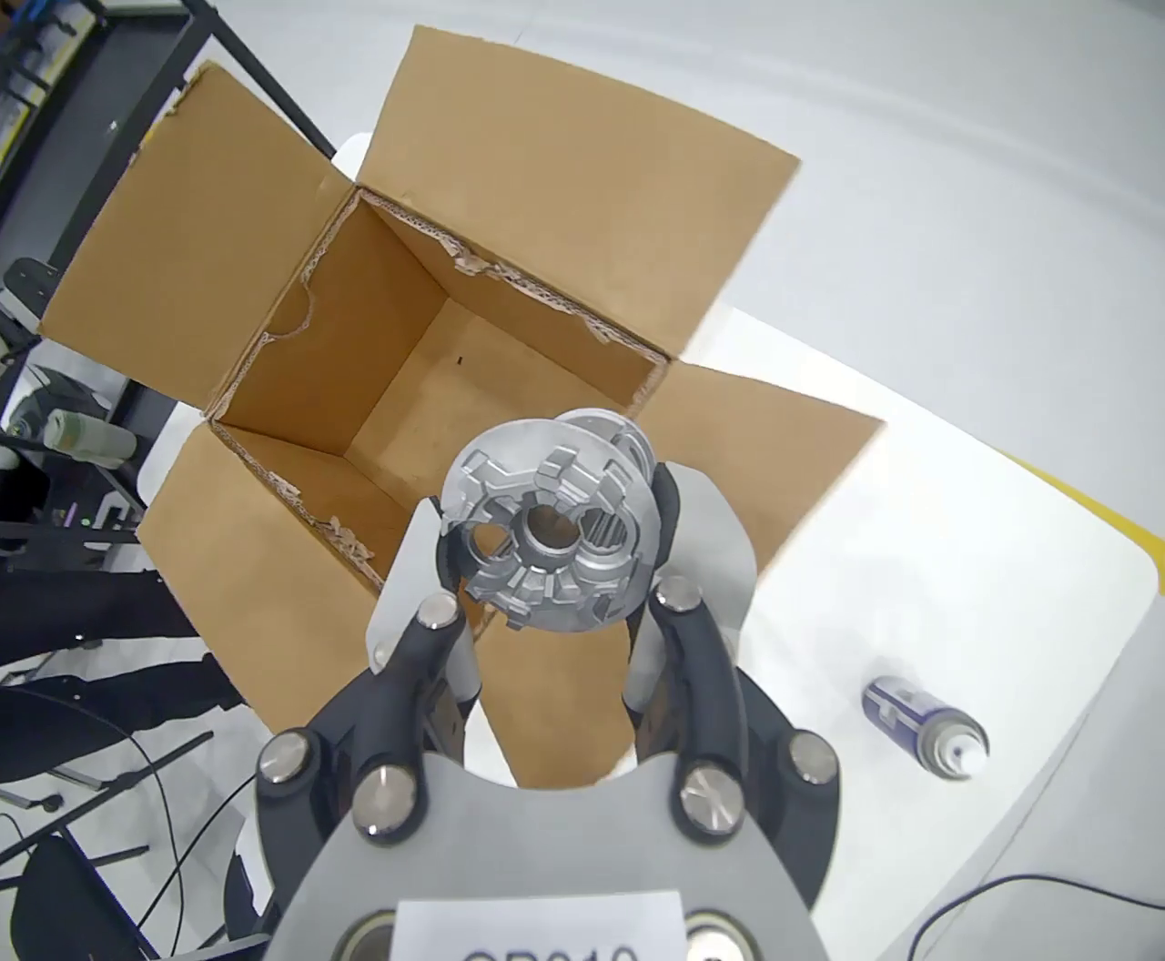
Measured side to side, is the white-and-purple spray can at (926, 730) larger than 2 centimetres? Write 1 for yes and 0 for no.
1
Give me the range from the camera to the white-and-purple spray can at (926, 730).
~0.263 metres.
